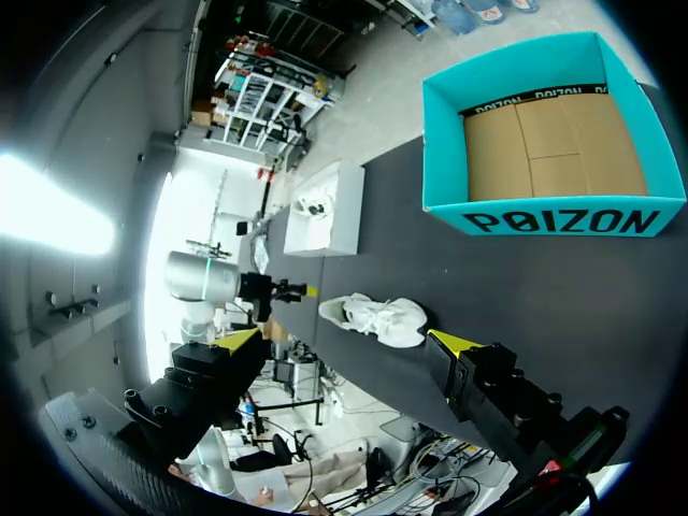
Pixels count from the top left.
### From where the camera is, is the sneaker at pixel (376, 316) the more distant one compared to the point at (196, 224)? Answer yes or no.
No.

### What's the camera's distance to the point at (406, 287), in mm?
It's roughly 510 millimetres from the lens.

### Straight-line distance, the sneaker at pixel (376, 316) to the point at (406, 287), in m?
The distance is about 0.109 metres.

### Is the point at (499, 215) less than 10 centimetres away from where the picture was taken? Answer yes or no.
No.

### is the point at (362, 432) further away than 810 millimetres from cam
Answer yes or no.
Yes.

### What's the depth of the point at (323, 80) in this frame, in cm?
Roughly 264.8 centimetres.

